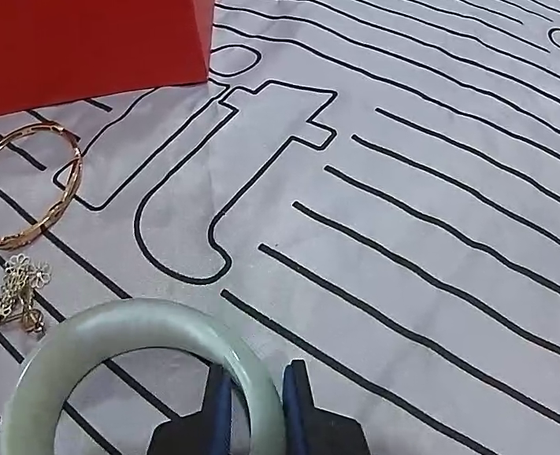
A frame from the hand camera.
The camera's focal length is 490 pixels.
[request] Using depth, how far is pixel column 267, row 438 from pixel column 321, row 369? Roughly is fine.
[reply] 3 cm
[request] Using depth, how far is pixel column 433, row 210 from pixel column 377, row 439? Roughly is fine.
[reply] 8 cm
[request] Using depth, how far is pixel column 130, row 342 from pixel column 510, row 323? Roughly is fine.
[reply] 11 cm
[request] Less than 30 cm between the lens and pixel column 510, row 323?
[reply] yes
[request] Depth estimate for pixel column 321, row 369, please. Roughly is fine.
[reply] 13 cm
